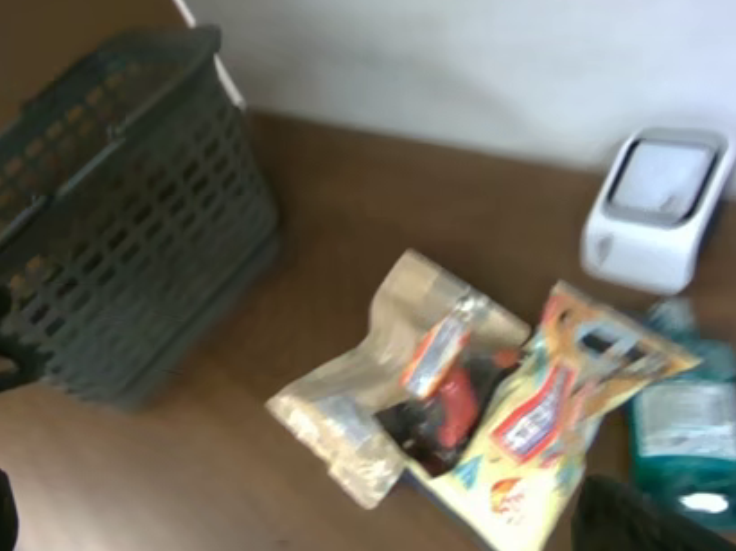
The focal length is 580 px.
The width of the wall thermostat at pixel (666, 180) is ninety millimetres.
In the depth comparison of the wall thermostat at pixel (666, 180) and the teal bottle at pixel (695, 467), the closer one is the teal bottle.
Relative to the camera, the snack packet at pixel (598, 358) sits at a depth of four hundred thirty-one millimetres.
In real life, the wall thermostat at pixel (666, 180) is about one hundred forty-four millimetres long.
